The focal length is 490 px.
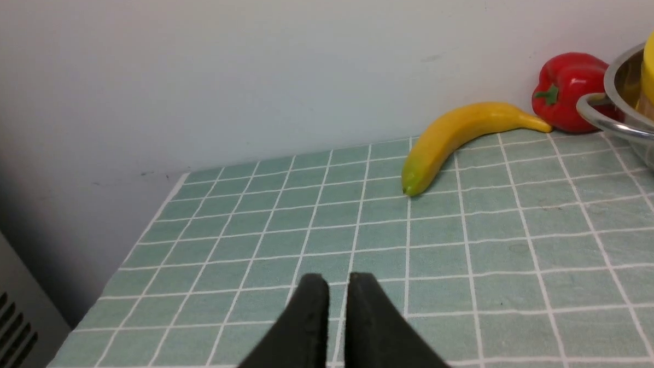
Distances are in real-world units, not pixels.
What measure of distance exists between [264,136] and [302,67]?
0.10m

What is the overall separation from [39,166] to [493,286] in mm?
592

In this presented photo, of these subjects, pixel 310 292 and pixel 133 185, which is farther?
pixel 133 185

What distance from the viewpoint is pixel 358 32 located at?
515 millimetres

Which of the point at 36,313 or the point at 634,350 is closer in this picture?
the point at 634,350

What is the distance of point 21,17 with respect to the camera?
0.54m

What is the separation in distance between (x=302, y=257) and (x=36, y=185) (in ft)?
1.49

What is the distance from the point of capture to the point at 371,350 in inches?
3.22

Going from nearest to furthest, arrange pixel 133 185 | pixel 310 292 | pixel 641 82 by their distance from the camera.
pixel 310 292 → pixel 641 82 → pixel 133 185

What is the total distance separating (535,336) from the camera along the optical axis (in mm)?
304

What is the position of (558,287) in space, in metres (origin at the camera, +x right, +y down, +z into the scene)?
(0.156, 0.070, 0.334)

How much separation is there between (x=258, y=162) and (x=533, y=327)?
38.1 cm

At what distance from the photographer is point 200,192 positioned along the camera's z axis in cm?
57.0

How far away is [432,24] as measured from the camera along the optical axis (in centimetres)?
50.3

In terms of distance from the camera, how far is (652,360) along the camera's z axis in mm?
275

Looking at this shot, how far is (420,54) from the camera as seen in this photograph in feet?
1.71

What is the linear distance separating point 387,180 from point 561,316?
0.23m

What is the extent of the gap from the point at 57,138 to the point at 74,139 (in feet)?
0.07

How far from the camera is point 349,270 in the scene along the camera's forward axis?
1.293 feet

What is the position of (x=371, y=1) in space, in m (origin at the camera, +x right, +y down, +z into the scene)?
(0.044, -0.182, 0.497)

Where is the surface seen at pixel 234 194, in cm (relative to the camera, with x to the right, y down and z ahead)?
(-10.2, 1.2, 54.7)

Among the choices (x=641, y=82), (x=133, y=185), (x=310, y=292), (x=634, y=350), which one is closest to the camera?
(x=310, y=292)

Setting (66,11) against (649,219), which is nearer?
(649,219)
